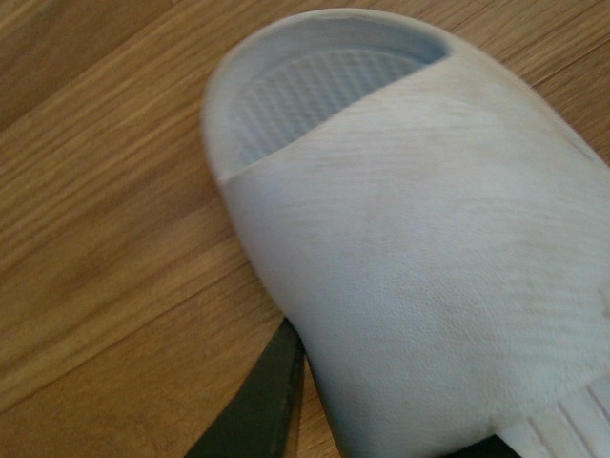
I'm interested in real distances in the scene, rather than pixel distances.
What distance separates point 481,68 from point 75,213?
0.487 ft

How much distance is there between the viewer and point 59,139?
0.15 meters

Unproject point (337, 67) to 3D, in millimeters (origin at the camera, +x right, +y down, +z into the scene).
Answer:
(10, -52, 117)

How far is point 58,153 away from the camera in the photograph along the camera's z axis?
14.7 centimetres

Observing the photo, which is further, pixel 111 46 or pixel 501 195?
pixel 111 46

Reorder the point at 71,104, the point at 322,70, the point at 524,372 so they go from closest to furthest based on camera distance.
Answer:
the point at 524,372, the point at 322,70, the point at 71,104

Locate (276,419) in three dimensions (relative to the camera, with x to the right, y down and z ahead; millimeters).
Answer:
(-5, 30, 61)

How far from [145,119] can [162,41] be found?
31 mm

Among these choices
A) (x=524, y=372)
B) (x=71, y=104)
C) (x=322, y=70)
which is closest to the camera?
(x=524, y=372)

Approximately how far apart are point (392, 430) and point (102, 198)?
0.424 feet

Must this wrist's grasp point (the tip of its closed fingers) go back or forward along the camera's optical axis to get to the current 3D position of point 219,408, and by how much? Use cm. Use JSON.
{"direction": "forward", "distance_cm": 3.1}

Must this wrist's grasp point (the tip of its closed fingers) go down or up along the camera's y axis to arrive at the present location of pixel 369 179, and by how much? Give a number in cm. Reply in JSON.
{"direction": "up", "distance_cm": 3.3}

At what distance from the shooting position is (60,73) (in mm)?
149

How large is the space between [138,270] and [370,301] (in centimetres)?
10.0

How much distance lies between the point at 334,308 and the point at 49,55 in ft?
0.52

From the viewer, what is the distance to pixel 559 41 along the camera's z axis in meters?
0.12

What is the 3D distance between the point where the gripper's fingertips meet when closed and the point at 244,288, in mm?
43

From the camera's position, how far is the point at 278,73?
12.3 cm

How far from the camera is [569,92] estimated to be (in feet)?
0.39

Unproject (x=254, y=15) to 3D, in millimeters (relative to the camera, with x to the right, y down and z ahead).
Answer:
(-19, -79, 137)

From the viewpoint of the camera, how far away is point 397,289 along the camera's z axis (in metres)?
0.07

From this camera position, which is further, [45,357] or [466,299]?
[45,357]

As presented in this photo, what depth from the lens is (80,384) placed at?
0.458 ft

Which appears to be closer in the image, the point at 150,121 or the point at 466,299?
the point at 466,299

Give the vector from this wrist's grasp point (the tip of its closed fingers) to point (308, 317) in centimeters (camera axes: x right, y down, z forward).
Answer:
(-0.7, -0.6, -2.4)

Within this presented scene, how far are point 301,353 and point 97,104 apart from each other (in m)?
0.13

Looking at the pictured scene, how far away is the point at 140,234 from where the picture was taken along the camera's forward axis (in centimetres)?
13.8
